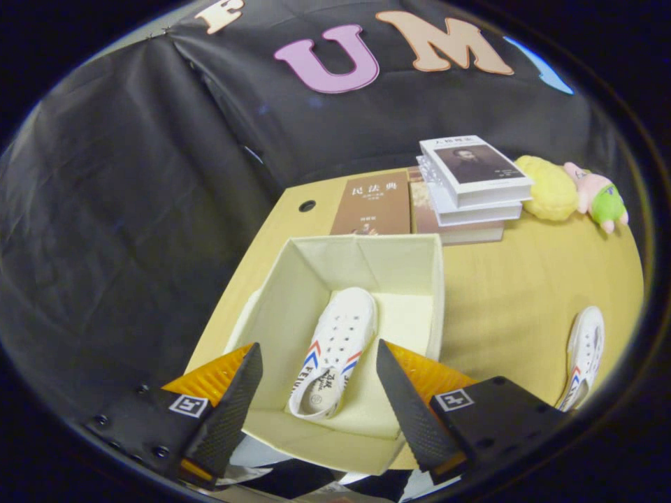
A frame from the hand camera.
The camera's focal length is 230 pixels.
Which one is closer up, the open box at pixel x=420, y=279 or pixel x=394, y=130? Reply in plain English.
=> The closer one is the open box at pixel x=420, y=279.
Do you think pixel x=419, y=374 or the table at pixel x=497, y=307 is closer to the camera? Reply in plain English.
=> Pixel x=419, y=374 is closest.
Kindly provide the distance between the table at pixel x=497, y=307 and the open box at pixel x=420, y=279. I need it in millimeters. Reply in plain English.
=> 154 millimeters
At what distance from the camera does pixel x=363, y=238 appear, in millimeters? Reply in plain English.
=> It's 257 millimeters away.
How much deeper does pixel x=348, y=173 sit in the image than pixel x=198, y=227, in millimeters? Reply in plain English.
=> About 174 millimeters.
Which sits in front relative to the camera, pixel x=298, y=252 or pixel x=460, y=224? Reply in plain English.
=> Pixel x=298, y=252.
